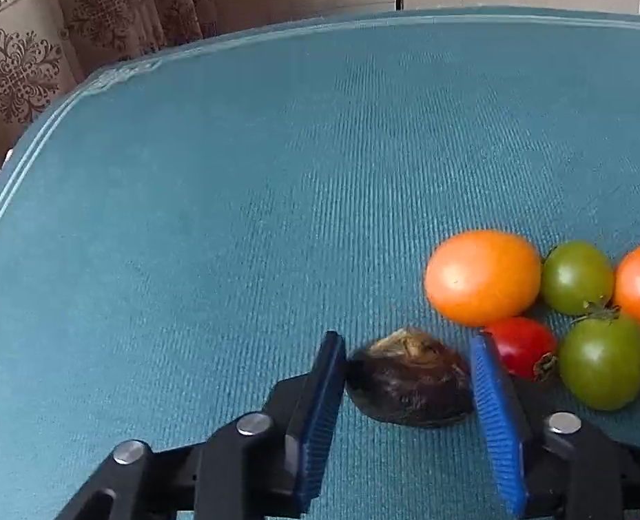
Question: what's the real distance the surface at (454, 515) to the surface at (359, 34)
Answer: 363 millimetres

Question: What distance separates the surface at (403, 507) from the camera?
Answer: 120 millimetres

Question: Distance of the surface at (468, 418) from the lens?
Answer: 134 millimetres

Question: Please tell me the depth of the surface at (501, 425) as seen from the camera.
Answer: 76 millimetres

